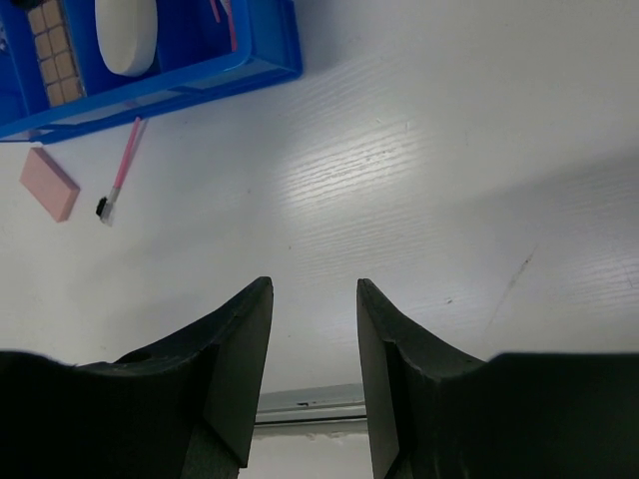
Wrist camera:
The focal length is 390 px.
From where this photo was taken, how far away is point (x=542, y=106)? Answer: 25.0cm
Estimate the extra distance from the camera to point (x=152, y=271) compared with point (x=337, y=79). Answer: 12.4cm
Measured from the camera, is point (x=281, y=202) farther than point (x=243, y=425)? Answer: Yes
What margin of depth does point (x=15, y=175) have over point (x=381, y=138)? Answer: 18.2cm
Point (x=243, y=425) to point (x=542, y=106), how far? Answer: 25.5cm
